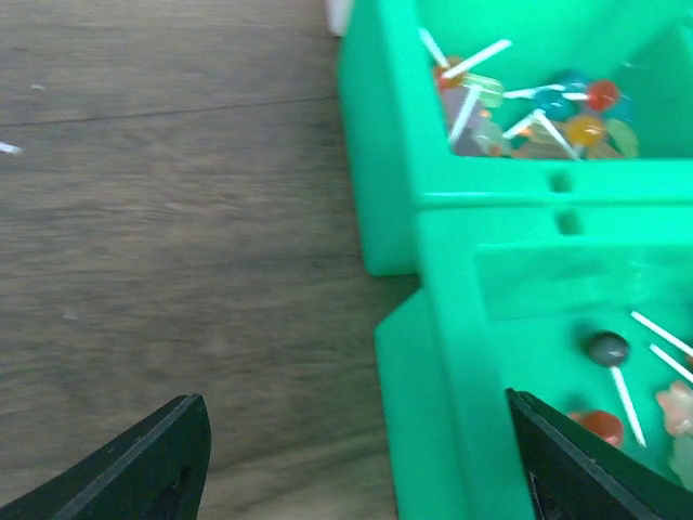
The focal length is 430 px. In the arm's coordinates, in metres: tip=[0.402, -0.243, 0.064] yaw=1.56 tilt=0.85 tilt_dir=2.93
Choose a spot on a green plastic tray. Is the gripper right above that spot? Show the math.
Green plastic tray: at (515, 287)
Where the gripper would land: (320, 426)
Offset right in the picture ~ 0.056 m
Offset up in the picture ~ 0.039 m
Picture right, in the arm's axes = (cos(yaw), sin(yaw)) = (cos(1.56), sin(1.56)) = (0.011, 1.000)
Picture up, in the arm's axes = (-sin(yaw), cos(yaw)) = (-1.000, 0.011)
Move = offset right * picture right + offset up * picture up = 0.056 * (0.011, 1.000) + 0.039 * (-1.000, 0.011) = (-0.038, 0.056) m
Target = tip + move = (0.402, -0.243) + (-0.038, 0.056) = (0.364, -0.187) m
Distance to move = sqrt((-0.038)**2 + 0.056**2) = 0.068 m
Lined up (within 0.02 m)? 0.068 >= 0.02, so no
